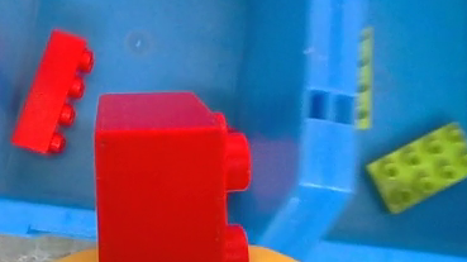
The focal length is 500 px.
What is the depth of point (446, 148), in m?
0.296
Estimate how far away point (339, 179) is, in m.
0.185
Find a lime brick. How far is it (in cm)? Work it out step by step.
Position in the image: (424, 167)
Edge pixels: (410, 141), (437, 192)
Span in pixels = √((437 - 410)² + (192 - 141)²) = 58 px
Real span ≈ 3.3 cm
Distance from the camera = focal length × real span / span in pixels = 500 × 3.3 / 58 = 28.4 cm
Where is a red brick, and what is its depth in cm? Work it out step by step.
Position in the image: (166, 229)
Edge pixels: (98, 243), (246, 243)
Span in pixels = 246 - 98 = 148 px
Real span ≈ 2.4 cm
Distance from the camera = focal length × real span / span in pixels = 500 × 2.4 / 148 = 8.1 cm
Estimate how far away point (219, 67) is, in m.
0.303
